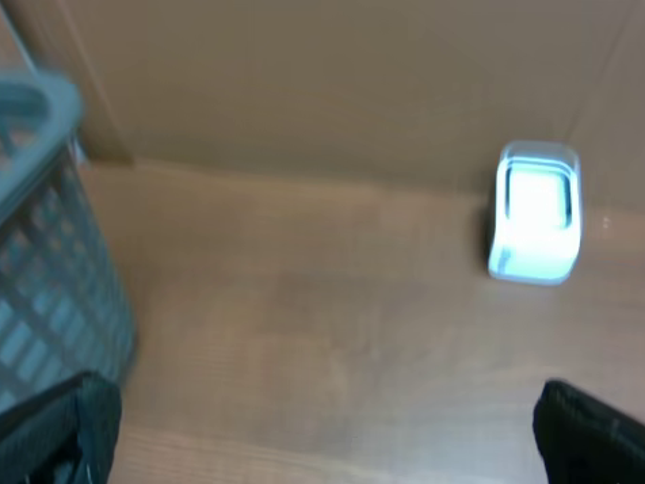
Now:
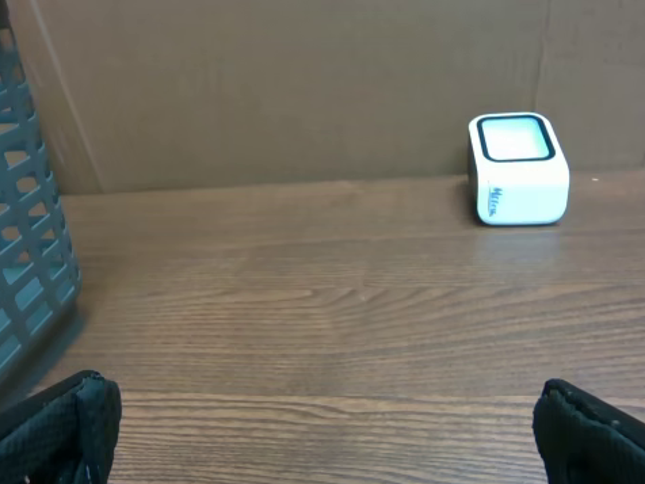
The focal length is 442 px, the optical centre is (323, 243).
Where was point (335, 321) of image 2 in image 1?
[350, 380]
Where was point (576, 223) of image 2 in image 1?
[576, 283]
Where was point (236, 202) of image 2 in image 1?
[261, 201]
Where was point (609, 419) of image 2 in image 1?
on the gripper
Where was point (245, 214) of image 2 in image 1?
[271, 222]
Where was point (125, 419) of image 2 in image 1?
[185, 464]
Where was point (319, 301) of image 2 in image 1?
[337, 354]
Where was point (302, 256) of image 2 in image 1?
[324, 292]
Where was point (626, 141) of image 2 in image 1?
out of view
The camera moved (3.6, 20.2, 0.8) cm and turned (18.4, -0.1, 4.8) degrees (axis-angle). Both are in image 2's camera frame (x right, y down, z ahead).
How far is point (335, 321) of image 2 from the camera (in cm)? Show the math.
Match in image 1: (350, 380)
Lens distortion: small
Without the rotation = (350, 380) rotated by (-18.4, 0.1, -4.8) degrees = (376, 556)
Shift in y = 556 - 321 = 235 px
Pixels from centre = 556 - 243 = 313 px
Depth = (focal length * move down - pixels from centre * move ahead) / shift = (442 * 20.2 - 313 * 0.8) / 235 = (8928.4 - 250.4) / 235 = 8678 / 235 = 36.9 cm
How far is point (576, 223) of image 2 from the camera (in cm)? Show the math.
Match in image 1: (576, 283)
Lens distortion: small
Without the rotation = (576, 283) rotated by (-18.4, 0.1, -4.8) degrees = (606, 412)
Shift in y = 412 - 223 = 189 px
Pixels from centre = 412 - 243 = 169 px
Depth = (focal length * move down - pixels from centre * move ahead) / shift = (442 * 20.2 - 169 * 0.8) / 189 = (8928.4 - 135.2) / 189 = 8793.2 / 189 = 46.5 cm
